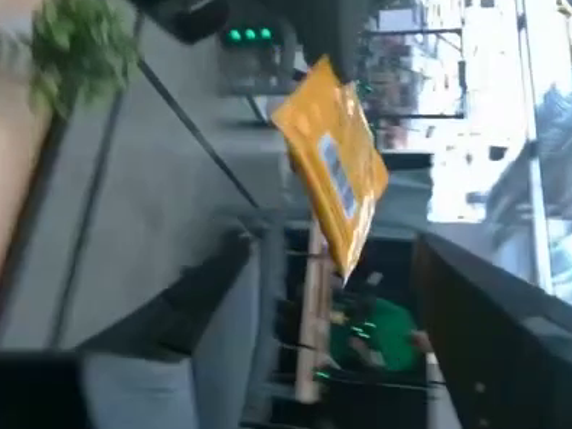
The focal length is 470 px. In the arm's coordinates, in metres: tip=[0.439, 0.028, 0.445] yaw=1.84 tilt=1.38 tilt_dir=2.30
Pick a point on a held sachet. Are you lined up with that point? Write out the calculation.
Held sachet: pixel (330, 168)
Spot straight below the gripper: left of the picture
Offset right in the picture ≈ 0.064 m
Offset up in the picture ≈ 0.027 m
Picture right, in the arm's axes = (cos(yaw), sin(yaw)) = (cos(1.84), sin(1.84)) = (-0.266, 0.964)
Picture up, in the arm's axes = (-sin(yaw), cos(yaw)) = (-0.964, -0.266)
Move = offset right × picture right + offset up × picture up = 0.064 × (-0.266, 0.964) + 0.027 × (-0.964, -0.266) = (-0.043, 0.055) m
New position = tip + move = (0.439, 0.028) + (-0.043, 0.055) = (0.396, 0.083) m
Length of the move = √((-0.043)² + 0.055²) = 0.070 m
Lined up (within 0.02 m)? 0.070 ≥ 0.02, so no
